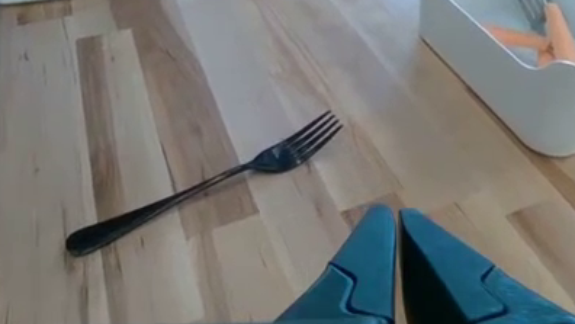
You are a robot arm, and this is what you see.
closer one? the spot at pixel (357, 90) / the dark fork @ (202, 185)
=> the dark fork @ (202, 185)
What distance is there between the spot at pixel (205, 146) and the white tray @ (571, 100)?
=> 23.5 centimeters
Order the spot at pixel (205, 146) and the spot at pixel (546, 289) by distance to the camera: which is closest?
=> the spot at pixel (546, 289)
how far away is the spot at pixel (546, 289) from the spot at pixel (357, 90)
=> 19.1 centimeters
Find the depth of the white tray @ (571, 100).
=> 25.6 centimeters
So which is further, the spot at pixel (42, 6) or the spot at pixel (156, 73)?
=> the spot at pixel (42, 6)
